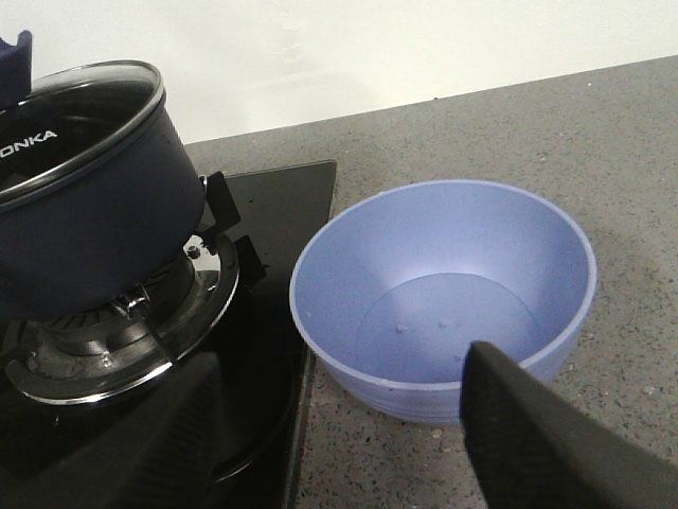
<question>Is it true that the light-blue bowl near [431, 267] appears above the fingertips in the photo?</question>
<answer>yes</answer>
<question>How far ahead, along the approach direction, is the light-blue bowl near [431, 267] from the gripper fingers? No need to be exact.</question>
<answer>roughly 21 cm</answer>
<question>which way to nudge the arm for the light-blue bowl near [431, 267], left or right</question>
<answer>right</answer>
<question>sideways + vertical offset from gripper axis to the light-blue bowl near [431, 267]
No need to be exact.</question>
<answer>right: 6 cm and down: 6 cm</answer>
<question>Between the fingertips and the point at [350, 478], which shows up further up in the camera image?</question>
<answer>the fingertips</answer>
